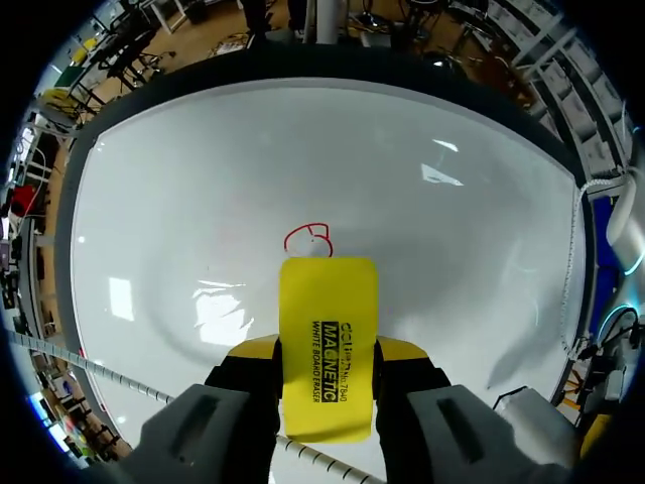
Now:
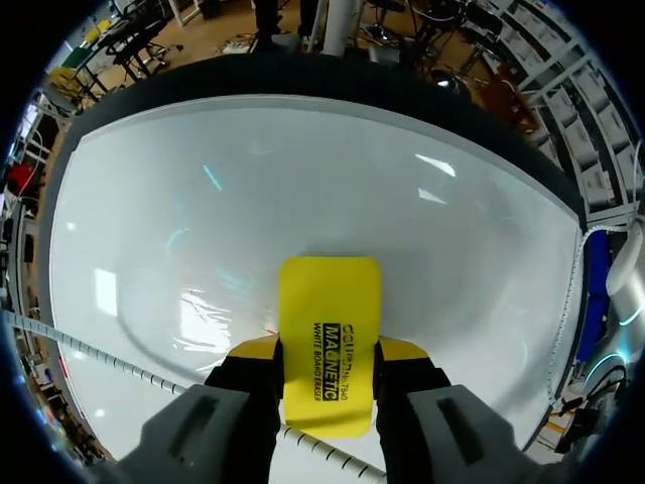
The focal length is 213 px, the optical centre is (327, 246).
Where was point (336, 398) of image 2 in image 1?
moved
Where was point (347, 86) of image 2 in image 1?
[345, 68]
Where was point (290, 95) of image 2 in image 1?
[300, 78]
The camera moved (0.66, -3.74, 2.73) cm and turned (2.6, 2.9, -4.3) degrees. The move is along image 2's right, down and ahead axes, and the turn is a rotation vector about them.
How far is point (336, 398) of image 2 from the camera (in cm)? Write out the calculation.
Same point in image 1: it moved, so can't triangulate
Depth by eye ~ 8.7 cm
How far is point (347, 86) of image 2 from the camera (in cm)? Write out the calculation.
Same point in image 1: (345, 68)
Lens distortion: too large to triangulate
Depth by eye ~ 13.9 cm
